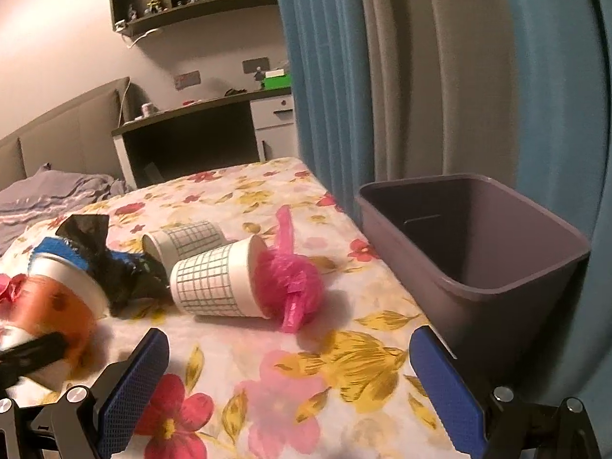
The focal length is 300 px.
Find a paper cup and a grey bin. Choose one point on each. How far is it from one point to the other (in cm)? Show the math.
Paper cup: pixel (213, 282), depth ≈ 21.9 cm
Grey bin: pixel (486, 261), depth ≈ 38.2 cm
Gap across the image ≈ 35.9 cm
Depth gap = 38.2 − 21.9 = 16.3 cm
Total distance = √(gap across the image² + depth gap²) = √(35.9² + 16.3²) = 39.4 cm
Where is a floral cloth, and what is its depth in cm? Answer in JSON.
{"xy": [275, 446], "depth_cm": 14.5}
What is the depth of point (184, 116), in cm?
139.8
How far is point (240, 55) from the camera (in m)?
1.572
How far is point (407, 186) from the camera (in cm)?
36.1
